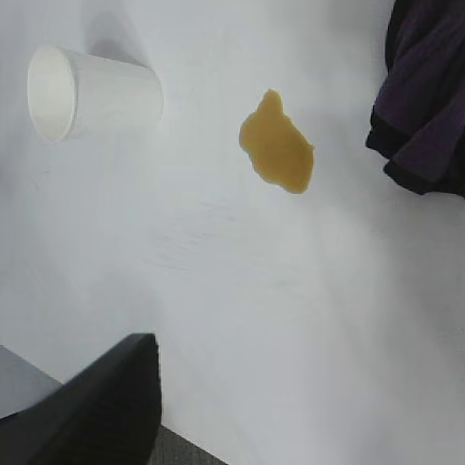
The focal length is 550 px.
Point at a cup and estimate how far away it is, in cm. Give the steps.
Pixel: (92, 92)
Edge pixels: (95, 56), (95, 135)
Size in the image = 135 - 56 = 79 px
Actual size ~ 5.7 cm
Distance = focal length * actual size / size in the image = 550 * 5.7 / 79 = 39.7 cm
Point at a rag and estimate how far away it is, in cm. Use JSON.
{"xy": [440, 81], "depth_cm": 26.3}
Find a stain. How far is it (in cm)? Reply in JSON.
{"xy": [276, 145], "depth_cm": 36.8}
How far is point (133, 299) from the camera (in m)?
0.499
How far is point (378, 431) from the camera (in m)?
0.340
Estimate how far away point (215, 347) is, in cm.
43.2
